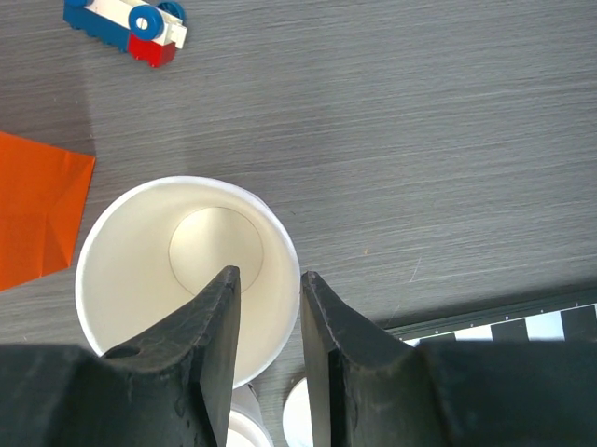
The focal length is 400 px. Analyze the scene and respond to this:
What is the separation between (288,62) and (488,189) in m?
0.237

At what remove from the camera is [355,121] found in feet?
1.327

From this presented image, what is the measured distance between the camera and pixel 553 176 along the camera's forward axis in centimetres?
42.4

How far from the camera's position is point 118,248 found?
0.177 meters

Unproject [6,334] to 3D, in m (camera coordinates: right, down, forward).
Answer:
(-0.288, 0.110, 0.378)

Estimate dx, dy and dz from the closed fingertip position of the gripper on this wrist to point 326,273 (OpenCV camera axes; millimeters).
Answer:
(39, 30, 257)

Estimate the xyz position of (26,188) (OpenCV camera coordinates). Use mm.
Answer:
(-195, -25, 278)

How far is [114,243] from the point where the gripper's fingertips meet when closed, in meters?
0.075

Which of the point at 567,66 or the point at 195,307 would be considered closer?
the point at 195,307

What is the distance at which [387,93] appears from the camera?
407 mm

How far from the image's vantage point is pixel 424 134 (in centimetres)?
41.1

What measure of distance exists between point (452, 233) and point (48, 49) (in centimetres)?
43.7

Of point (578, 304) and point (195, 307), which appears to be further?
point (578, 304)

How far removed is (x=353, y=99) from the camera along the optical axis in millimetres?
404

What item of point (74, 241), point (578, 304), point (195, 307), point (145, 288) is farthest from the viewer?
point (578, 304)

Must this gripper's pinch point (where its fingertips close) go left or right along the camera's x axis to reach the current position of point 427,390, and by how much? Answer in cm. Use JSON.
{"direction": "right", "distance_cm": 2.3}

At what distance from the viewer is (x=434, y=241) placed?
0.414 metres

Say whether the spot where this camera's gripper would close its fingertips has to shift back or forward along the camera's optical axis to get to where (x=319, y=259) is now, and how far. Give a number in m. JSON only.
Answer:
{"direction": "forward", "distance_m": 0.255}

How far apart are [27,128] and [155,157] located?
127 mm

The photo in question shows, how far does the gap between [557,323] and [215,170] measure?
1.207 feet

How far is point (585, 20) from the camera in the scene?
0.424 meters

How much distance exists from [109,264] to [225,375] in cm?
9.7

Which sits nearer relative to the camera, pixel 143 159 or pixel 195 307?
pixel 195 307

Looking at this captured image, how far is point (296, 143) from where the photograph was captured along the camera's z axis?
40.0 centimetres

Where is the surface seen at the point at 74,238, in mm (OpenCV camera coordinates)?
(-215, 15, 373)

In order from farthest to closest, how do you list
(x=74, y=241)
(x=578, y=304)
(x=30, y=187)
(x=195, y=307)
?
(x=578, y=304), (x=74, y=241), (x=30, y=187), (x=195, y=307)

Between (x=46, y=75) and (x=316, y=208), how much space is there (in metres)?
0.292
